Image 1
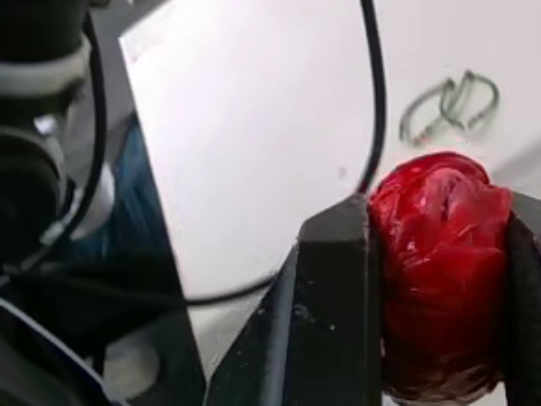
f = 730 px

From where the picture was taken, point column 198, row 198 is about 426 mm away.
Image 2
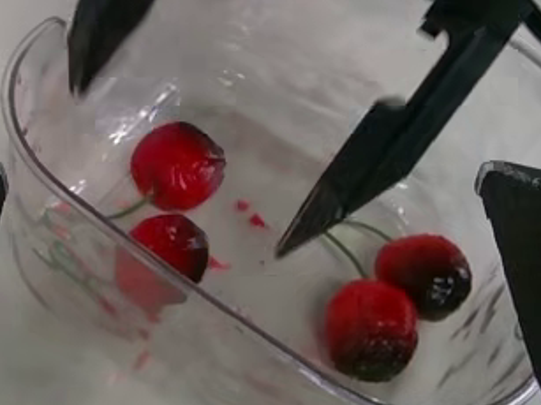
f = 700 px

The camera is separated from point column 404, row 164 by 185 mm.
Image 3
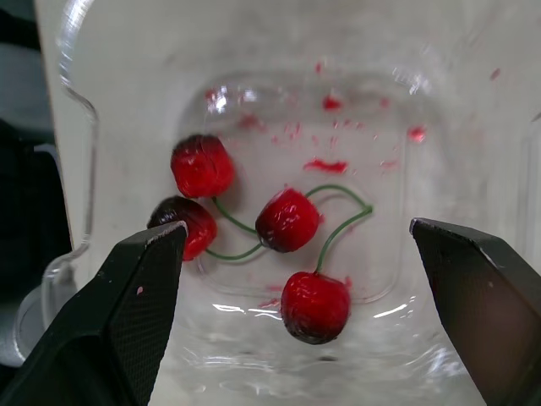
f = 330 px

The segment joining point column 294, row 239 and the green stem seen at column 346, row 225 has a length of 26 mm.
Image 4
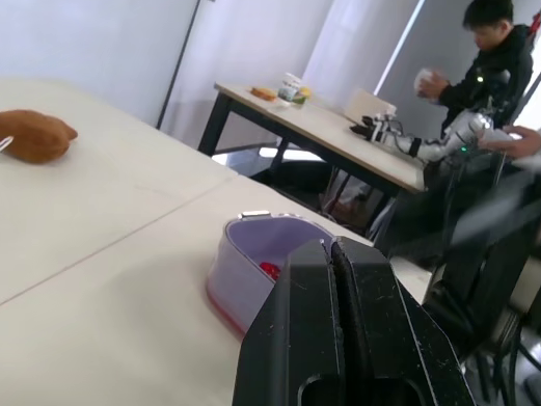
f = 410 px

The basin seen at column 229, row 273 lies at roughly 339 mm from the camera.
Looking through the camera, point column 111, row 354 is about 283 mm away.
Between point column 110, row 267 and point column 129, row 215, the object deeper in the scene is point column 129, row 215.
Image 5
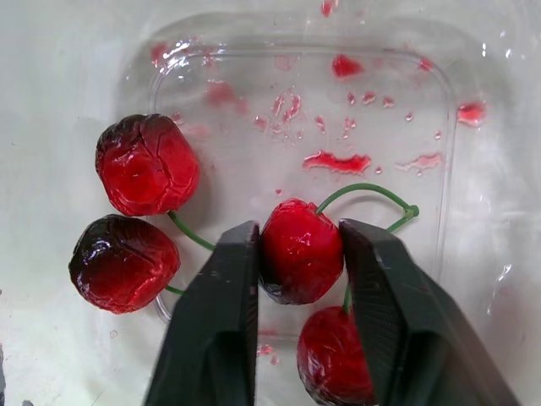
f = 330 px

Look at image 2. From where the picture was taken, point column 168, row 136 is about 246 mm away.
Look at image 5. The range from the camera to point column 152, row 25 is 112 mm.
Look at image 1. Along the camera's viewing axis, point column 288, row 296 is 72 mm out.
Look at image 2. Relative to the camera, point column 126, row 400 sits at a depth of 192 mm.
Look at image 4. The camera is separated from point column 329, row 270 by 74 mm.
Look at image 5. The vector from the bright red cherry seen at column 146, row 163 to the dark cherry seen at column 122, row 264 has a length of 32 mm.
